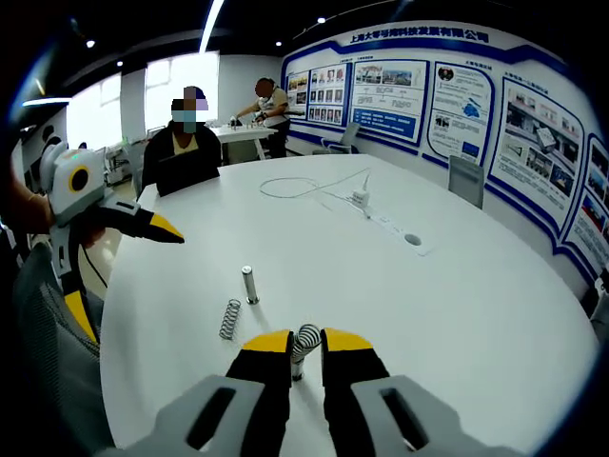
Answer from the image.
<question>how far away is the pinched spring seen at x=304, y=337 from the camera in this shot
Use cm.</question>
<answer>About 11.2 centimetres.</answer>
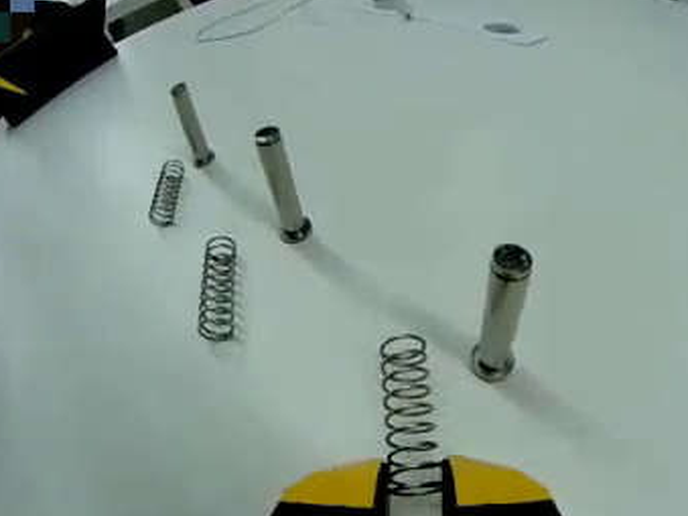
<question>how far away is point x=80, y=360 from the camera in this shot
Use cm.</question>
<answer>About 18.3 centimetres.</answer>
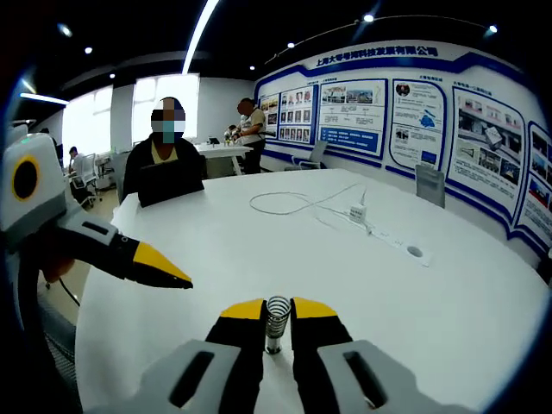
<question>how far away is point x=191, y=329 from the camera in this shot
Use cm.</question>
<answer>About 15.3 centimetres.</answer>
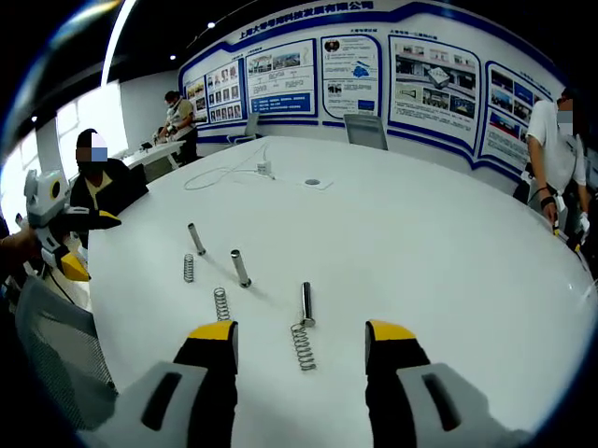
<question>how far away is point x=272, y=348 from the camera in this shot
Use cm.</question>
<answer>About 18.2 centimetres.</answer>
